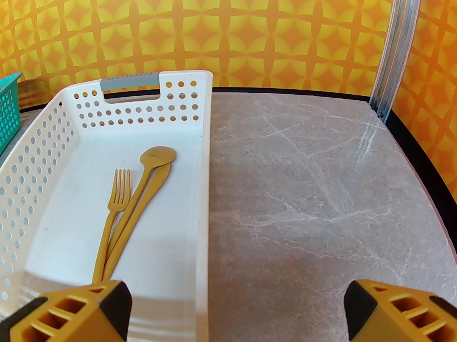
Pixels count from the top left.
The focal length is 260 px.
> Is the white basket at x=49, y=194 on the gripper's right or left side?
left
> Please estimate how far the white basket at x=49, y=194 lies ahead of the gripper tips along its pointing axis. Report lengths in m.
0.135
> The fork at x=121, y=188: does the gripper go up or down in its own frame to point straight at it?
down
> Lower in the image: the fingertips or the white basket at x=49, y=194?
The fingertips
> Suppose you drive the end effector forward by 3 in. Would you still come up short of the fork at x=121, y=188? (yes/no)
Yes
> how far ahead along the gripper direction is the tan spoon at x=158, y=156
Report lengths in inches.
7.8
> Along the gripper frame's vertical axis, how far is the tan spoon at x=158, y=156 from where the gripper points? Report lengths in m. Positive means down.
0.035
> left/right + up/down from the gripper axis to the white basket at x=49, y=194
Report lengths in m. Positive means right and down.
[-0.216, 0.052]
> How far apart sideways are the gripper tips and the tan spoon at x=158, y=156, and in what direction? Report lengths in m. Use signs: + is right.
-0.086
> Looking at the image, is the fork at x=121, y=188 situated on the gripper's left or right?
left
